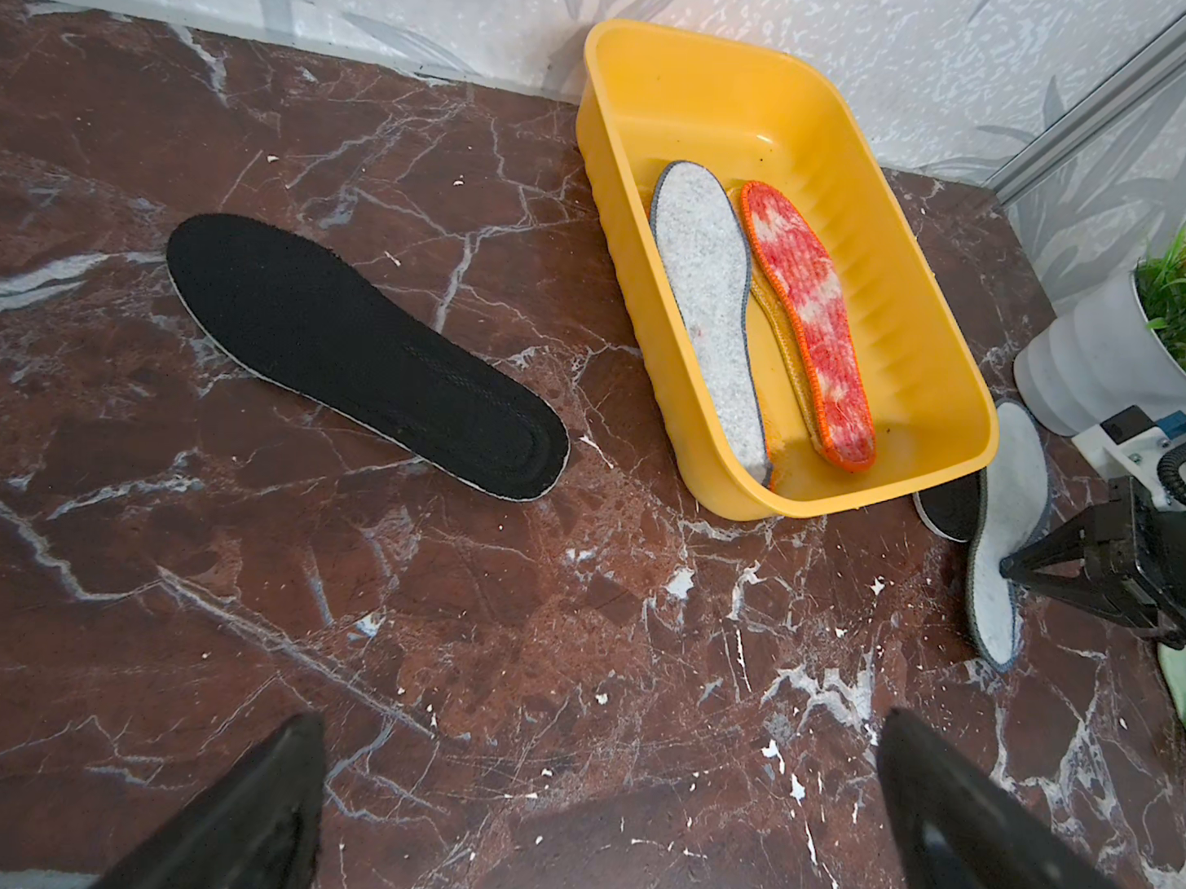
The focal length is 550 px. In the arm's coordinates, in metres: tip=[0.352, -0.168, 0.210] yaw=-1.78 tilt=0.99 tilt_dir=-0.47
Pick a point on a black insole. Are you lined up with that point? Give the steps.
Black insole: at (359, 351)
Going straight down, the gripper lands at: (453, 730)
Offset right in the image ~ -0.074 m
Offset up in the image ~ 0.174 m
Image right, in the arm's axes = (cos(yaw), sin(yaw)) = (cos(-1.78), sin(-1.78)) = (-0.208, -0.978)
Image up, in the arm's axes = (-sin(yaw), cos(yaw)) = (0.978, -0.208)
Move = offset right * image right + offset up * image up = -0.074 * (-0.208, -0.978) + 0.174 * (0.978, -0.208) = (0.186, 0.036) m
New position = tip + move = (0.352, -0.168) + (0.186, 0.036) = (0.538, -0.132) m
Length of the move = sqrt(0.186**2 + 0.036**2) = 0.189 m
Lined up (within 0.02 m)? 0.189 >= 0.02, so no
